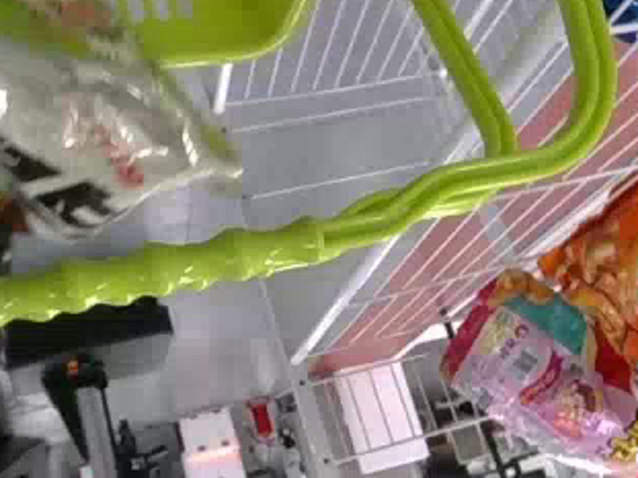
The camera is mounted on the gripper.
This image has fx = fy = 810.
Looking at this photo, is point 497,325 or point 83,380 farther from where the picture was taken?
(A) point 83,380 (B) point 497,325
A
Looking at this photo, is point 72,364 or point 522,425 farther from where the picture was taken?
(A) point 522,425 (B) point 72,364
B
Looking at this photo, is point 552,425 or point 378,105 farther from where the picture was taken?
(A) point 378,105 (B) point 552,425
A
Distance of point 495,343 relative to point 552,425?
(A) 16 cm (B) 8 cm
B
